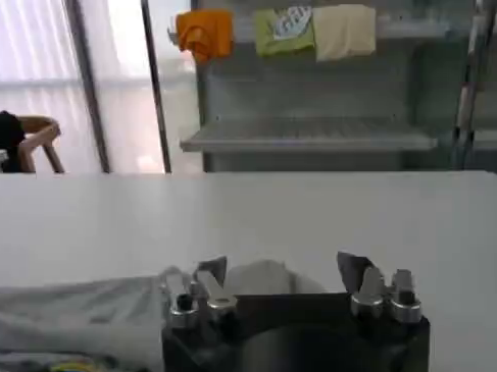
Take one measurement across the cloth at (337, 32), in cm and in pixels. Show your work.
Real span ≈ 18.5 cm
Edges: (315, 34), (375, 29)
Span in the image = √((375 - 315)² + (34 - 29)²) = 60 px
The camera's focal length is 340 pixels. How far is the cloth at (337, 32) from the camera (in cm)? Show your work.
Depth = focal length × real span / span in the image = 340 × 18.5 / 60 = 104.8 cm
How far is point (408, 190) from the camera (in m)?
0.570
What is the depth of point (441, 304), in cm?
30.7
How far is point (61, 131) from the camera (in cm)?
192.8
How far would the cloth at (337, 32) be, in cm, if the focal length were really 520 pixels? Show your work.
Depth = focal length × real span / span in the image = 520 × 18.5 / 60 = 160.3 cm
